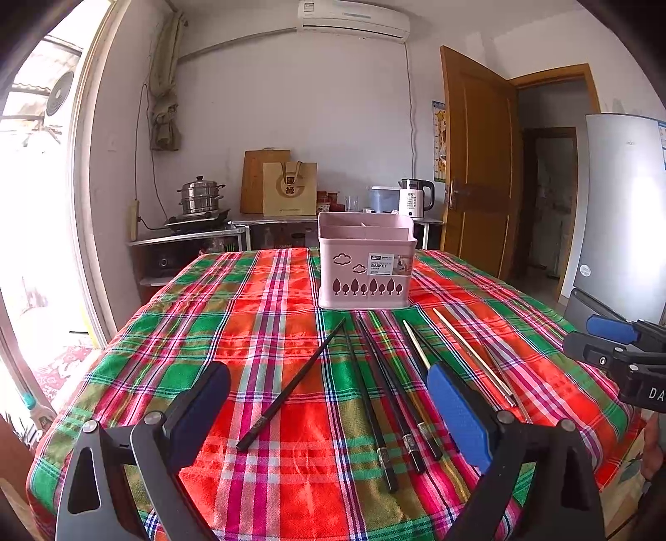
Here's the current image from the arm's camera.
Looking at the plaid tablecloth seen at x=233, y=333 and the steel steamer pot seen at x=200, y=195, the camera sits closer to the plaid tablecloth.
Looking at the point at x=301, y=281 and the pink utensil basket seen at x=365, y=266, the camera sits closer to the pink utensil basket seen at x=365, y=266.
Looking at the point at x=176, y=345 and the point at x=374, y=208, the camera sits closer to the point at x=176, y=345.
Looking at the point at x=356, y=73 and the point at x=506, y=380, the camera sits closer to the point at x=506, y=380.
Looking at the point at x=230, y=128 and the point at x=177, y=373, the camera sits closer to the point at x=177, y=373.
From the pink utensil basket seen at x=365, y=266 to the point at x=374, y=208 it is 135 cm.
